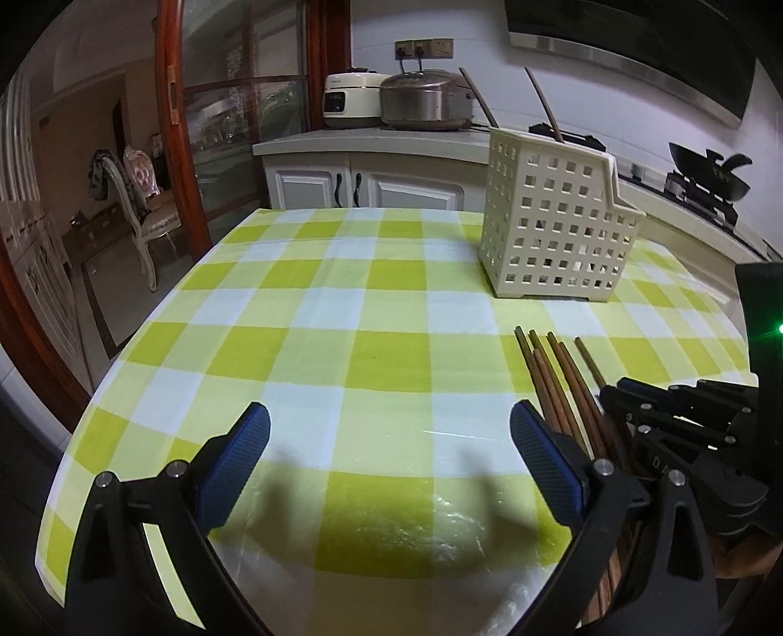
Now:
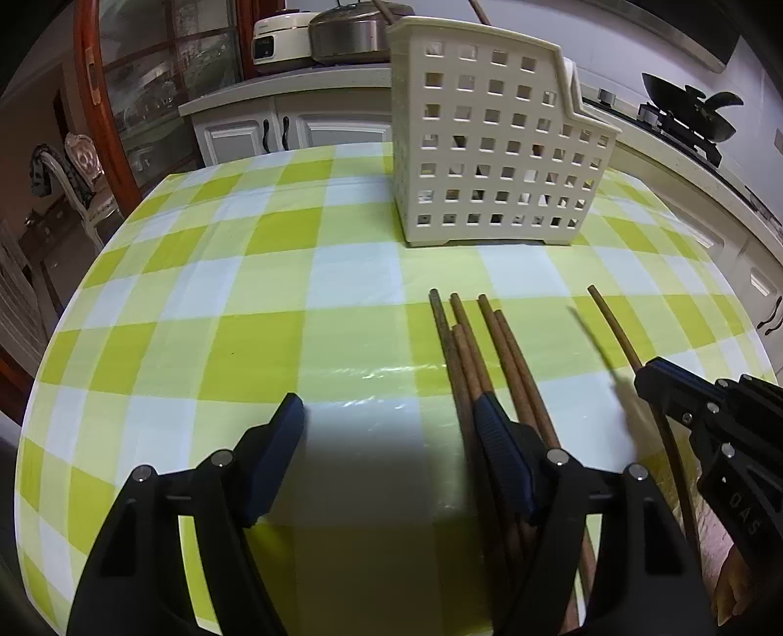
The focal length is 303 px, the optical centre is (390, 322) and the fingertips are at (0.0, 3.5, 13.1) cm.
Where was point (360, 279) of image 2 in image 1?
[465, 316]
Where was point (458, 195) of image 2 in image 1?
[535, 262]
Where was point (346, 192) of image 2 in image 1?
[439, 250]
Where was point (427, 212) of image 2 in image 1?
[514, 272]
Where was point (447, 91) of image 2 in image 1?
[537, 189]
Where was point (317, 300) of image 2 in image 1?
[435, 327]
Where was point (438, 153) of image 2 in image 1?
[526, 231]
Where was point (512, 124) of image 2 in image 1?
[574, 213]
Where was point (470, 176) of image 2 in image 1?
[544, 249]
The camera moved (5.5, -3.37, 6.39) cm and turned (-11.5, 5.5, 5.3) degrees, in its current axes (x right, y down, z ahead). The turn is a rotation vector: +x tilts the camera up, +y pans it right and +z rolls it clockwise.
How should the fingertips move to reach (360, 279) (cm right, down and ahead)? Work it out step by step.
Match in image 1: (465, 316)
Lens distortion: small
Without the rotation = (465, 316) rotated by (11.5, -5.5, -5.3) degrees = (433, 249)
Shift in x = 433 - 360 = 73 px
Pixels from centre = 433 - 390 = 43 px
Depth = (focal length × move right - pixels from centre × move ahead) / shift = (303 × 5.5 - 43 × 6.39) / 73 = (1666.5 - 274.77) / 73 = 1391.73 / 73 = 19.1 cm
Right of the camera = (x - centre x) × depth / focal length = (360 - 390) × 19.1 / 303 = -1.9 cm
Down from the camera = (y - centre y) × depth / focal length = (279 - 322) × 19.1 / 303 = -2.7 cm
Offset = (right, down, depth) - fingertips = (-1.9, -2.7, 19.1) - (0.0, 3.5, 13.1) = (-1.9, -6.2, 6.0) cm
Between the fingers? no
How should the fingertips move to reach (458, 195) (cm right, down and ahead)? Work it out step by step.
Match in image 1: (535, 262)
Lens distortion: too large to triangulate
Depth by eye ≈ 17.3 cm
Right of the camera ≈ 4.2 cm
Down from the camera ≈ -7.8 cm
Offset = (right, down, depth) - fingertips = (4.2, -7.8, 17.3) - (0.0, 3.5, 13.1) = (4.2, -11.3, 4.2) cm
Between the fingers? no
